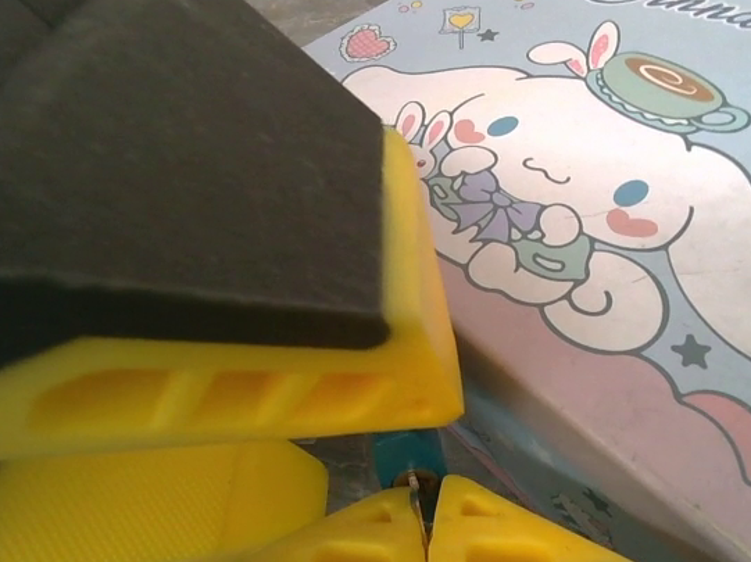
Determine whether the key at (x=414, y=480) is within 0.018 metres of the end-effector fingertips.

Yes

